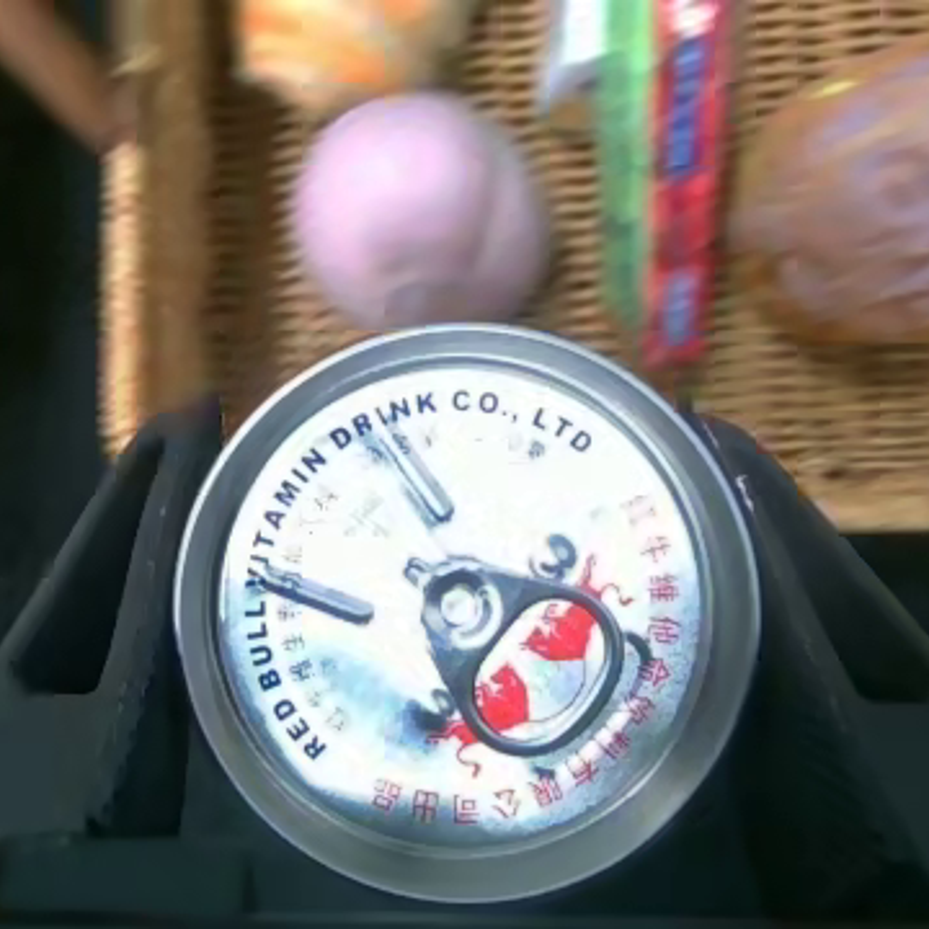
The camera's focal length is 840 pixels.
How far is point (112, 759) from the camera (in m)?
0.078
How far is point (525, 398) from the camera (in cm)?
9.7
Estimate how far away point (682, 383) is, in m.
0.255
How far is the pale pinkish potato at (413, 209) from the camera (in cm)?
21.6
